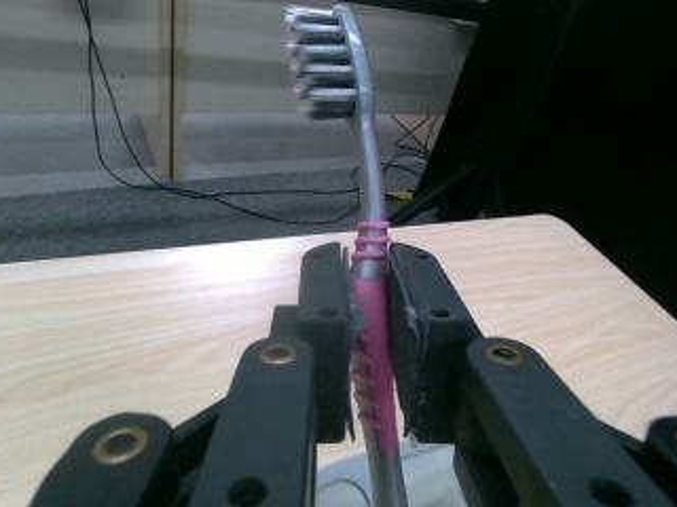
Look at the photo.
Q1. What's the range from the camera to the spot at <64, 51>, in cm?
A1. Approximately 110.9 cm.

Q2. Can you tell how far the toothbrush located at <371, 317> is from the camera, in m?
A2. Looks like 0.095 m.

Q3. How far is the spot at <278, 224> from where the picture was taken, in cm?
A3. About 151.2 cm.

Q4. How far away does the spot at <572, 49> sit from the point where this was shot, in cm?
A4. Roughly 113.0 cm from the viewpoint.

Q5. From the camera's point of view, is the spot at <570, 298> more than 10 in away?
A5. yes

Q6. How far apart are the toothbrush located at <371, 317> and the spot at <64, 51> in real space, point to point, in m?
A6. Around 1.330 m, point to point.

